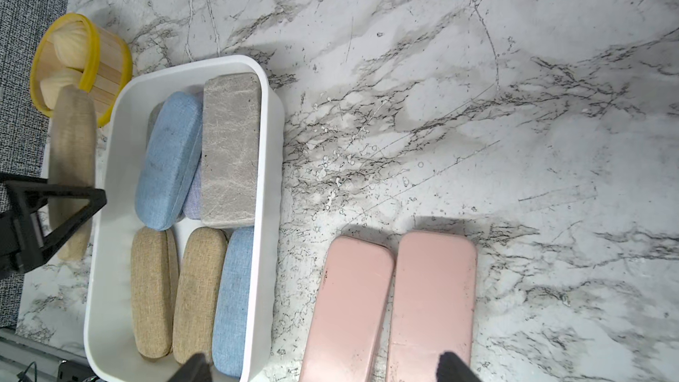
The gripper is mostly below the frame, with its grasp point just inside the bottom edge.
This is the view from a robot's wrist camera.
the pink case near (357, 272) L-R distance from jaws - 3.1 centimeters right
gripper tip distance to the blue case near (175, 138) - 34.0 centimeters
jaw tips to the pink case near (357, 272) forward along the gripper's pointing direction - 18.4 centimeters
